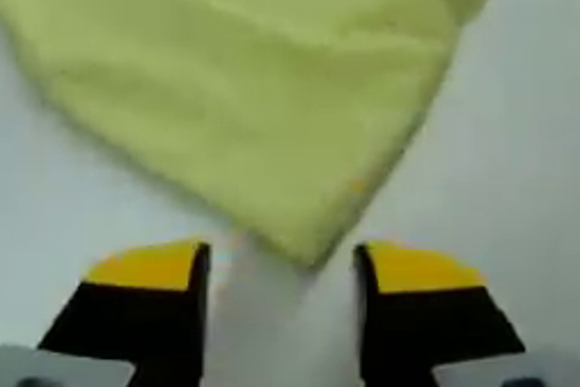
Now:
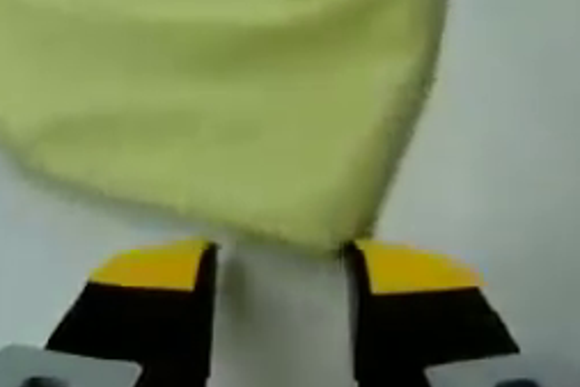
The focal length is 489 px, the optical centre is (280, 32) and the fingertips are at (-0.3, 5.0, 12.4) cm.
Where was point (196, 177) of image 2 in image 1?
[201, 162]
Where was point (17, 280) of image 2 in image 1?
[9, 198]
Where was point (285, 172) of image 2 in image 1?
[278, 185]
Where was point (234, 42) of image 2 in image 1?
[263, 48]
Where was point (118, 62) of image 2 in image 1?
[158, 22]
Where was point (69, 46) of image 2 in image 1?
out of view
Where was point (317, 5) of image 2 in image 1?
[347, 45]
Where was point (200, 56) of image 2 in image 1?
[230, 50]
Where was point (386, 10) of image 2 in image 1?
[399, 72]
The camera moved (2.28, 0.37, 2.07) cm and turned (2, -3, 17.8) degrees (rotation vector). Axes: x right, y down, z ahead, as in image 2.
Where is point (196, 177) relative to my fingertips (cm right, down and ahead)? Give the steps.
Same point in image 1: (201, 162)
Lens distortion: small
Corrected for the turn = (201, 162) rotated by (-2, 3, -17.8) degrees = (272, 194)
Disparity in x = 272 - 196 = 76 px
Pixels from centre = 272 - 280 = -8 px
Depth = (focal length · move right - pixels from centre · move ahead) / disparity = (489 · 2.28 - (-8) · 2.07) / 76 = (1114.92 - (-16.56)) / 76 = 1131.48 / 76 = 14.9 cm
Right of the camera ≈ -2.7 cm
Down from the camera ≈ 4.6 cm
From the fingertips = (right, down, depth) - fingertips = (-2.7, 4.6, 14.9) - (-0.3, 5.0, 12.4) = (-2.4, -0.4, 2.5) cm
Would the fingertips close on that exact spot? no
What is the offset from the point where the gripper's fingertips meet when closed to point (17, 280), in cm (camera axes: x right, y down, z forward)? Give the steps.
Same point in image 1: (9, 198)
Lens distortion: too large to triangulate
Estimated depth ≈ 13.6 cm
Right of the camera ≈ -9.2 cm
Down from the camera ≈ 8.6 cm
From the fingertips = (right, down, depth) - fingertips = (-9.2, 8.6, 13.6) - (-0.3, 5.0, 12.4) = (-8.9, 3.6, 1.2) cm
Would the fingertips close on that exact spot? no
